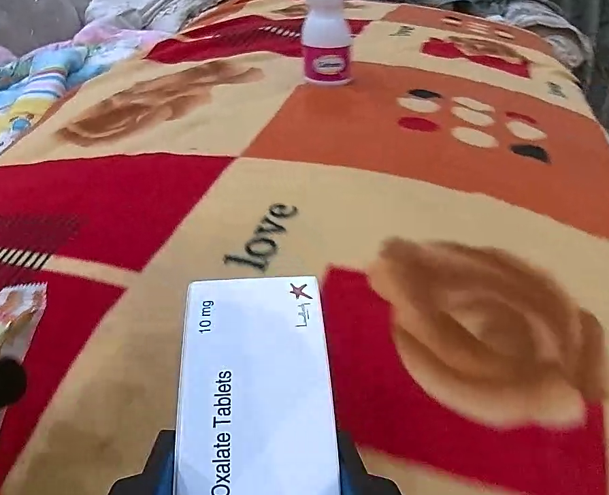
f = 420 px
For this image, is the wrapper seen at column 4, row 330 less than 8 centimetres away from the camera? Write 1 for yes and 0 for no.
0
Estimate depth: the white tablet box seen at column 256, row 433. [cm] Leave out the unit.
9.6
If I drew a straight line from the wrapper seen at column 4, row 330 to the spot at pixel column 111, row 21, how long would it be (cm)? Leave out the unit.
137.1
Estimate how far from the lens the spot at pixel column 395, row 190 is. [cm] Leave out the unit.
26.7
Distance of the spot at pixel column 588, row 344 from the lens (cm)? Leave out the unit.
17.9
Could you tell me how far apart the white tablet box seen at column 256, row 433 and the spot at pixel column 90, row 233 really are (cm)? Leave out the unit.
21.0
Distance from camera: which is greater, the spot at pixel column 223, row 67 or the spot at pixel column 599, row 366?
spot at pixel column 223, row 67
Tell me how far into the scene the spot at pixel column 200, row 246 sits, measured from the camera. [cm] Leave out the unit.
23.5
